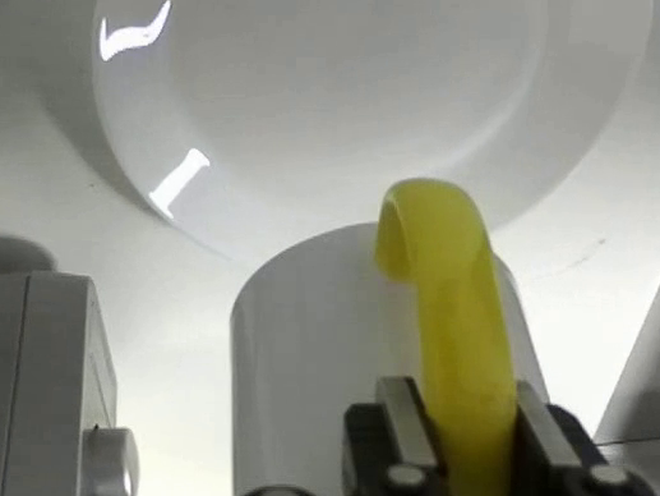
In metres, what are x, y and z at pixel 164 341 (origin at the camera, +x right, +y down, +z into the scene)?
(-0.075, 0.042, 0.414)

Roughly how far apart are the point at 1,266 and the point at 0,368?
0.213ft

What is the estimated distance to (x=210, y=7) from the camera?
1.006 ft

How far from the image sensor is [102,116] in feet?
1.014

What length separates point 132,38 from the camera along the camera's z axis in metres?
0.299

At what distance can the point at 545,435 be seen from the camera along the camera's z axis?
0.476 feet

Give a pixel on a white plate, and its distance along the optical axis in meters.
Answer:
[361, 12], 0.317 meters

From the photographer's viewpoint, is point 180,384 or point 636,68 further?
point 180,384

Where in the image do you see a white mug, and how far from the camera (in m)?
(314, 357), 0.198 m

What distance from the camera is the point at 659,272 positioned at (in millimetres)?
433

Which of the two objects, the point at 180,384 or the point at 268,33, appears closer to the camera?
the point at 268,33

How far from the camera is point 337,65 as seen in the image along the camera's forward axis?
33.0 centimetres

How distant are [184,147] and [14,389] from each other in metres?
0.103

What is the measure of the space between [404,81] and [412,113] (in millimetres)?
14

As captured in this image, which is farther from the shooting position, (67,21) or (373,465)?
(67,21)

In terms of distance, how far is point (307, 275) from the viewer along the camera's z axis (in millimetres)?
216

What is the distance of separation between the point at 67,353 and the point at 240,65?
0.385ft

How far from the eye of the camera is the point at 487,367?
0.510ft

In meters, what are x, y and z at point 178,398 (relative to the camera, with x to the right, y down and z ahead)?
(-0.073, 0.072, 0.440)
